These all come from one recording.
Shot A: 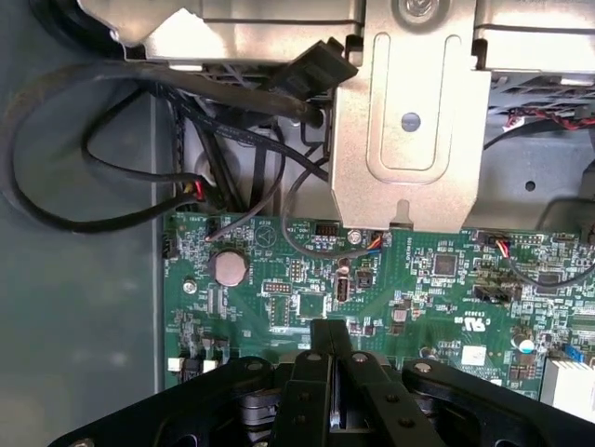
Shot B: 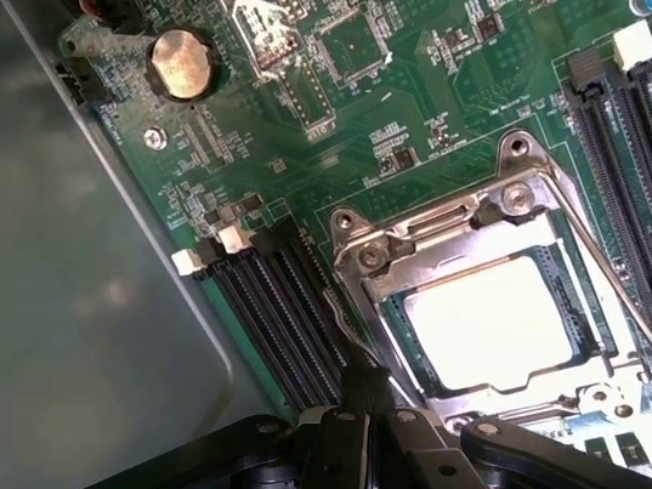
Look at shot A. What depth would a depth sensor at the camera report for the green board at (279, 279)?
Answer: About 21.2 centimeters from the camera.
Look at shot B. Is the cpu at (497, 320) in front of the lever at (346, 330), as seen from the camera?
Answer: yes
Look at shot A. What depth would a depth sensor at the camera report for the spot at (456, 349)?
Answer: Close to 21.1 centimeters.
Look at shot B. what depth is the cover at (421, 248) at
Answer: Looks like 14.4 centimeters.
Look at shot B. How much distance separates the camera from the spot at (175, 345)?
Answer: The camera is 16.1 centimeters from the spot at (175, 345).
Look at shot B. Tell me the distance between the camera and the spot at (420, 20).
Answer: The depth is 12.8 centimeters.
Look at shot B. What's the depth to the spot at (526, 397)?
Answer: Maybe 15.4 centimeters.
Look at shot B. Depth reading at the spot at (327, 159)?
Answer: 14.9 centimeters.
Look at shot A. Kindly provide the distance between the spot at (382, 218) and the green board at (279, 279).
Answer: It's about 10.4 centimeters.
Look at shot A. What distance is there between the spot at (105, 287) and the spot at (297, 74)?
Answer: 12.1 centimeters or so.
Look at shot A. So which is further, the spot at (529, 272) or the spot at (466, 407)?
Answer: The spot at (529, 272) is the more distant one.
